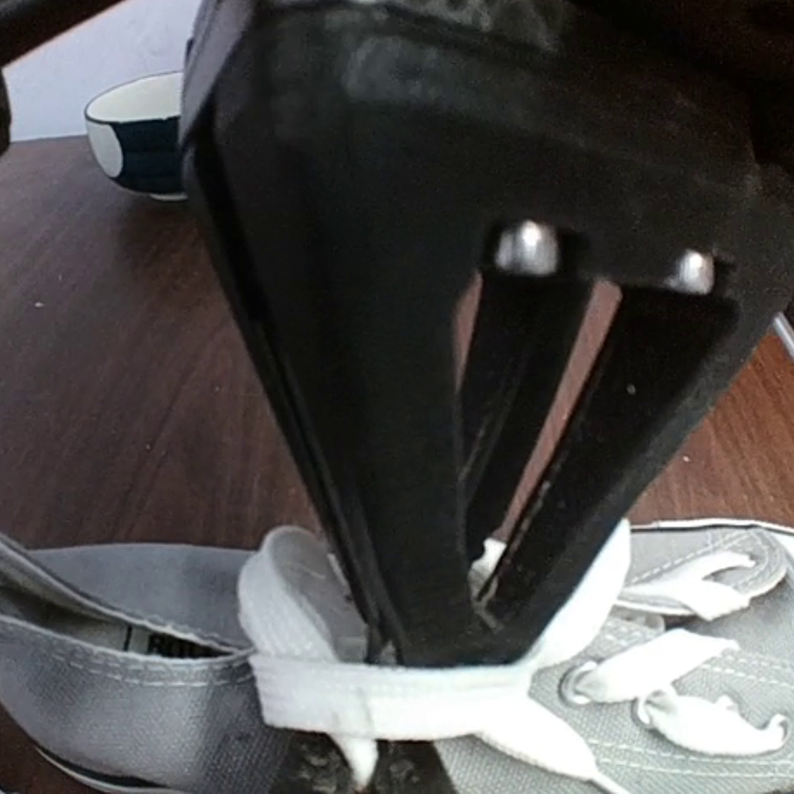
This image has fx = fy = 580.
the grey canvas shoe at pixel 718,656 from gripper fingertips - 7.4 cm.
